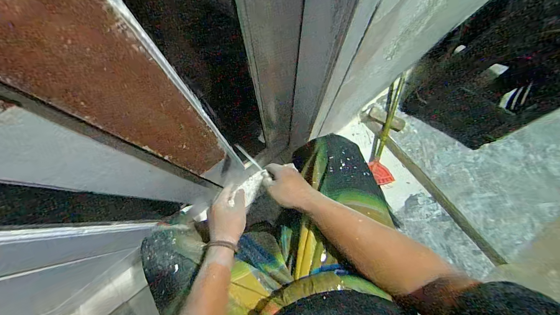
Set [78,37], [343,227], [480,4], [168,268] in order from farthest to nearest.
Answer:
[480,4] → [168,268] → [343,227] → [78,37]

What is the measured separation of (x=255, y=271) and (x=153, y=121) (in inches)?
12.61

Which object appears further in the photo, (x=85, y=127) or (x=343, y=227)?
(x=343, y=227)

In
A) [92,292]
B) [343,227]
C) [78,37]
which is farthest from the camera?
[92,292]

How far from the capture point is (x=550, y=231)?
3.479ft

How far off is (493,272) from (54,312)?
1.757 m

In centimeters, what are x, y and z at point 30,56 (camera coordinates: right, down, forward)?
(-17.7, -7.2, 17.5)

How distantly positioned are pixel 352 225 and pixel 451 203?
35.12 inches

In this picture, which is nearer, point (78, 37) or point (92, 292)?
point (78, 37)

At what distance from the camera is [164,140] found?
0.376 m

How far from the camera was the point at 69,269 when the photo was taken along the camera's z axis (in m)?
1.001

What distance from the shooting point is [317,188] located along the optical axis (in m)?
0.516

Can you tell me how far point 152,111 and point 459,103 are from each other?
3.910 feet

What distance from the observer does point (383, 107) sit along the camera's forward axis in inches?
46.32

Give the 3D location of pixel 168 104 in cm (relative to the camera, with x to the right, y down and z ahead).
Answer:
(-14.5, -6.8, 31.8)

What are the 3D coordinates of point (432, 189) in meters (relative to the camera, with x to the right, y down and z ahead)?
(0.672, 0.143, 1.082)

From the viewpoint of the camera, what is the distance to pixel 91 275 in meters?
1.043

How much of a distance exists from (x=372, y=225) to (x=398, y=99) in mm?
920

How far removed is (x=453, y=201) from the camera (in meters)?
1.047

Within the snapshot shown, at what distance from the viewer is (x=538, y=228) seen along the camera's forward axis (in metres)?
1.080

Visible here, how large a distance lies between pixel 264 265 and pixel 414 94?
1050mm

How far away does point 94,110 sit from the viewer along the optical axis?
0.809ft

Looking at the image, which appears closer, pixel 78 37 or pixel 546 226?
pixel 78 37
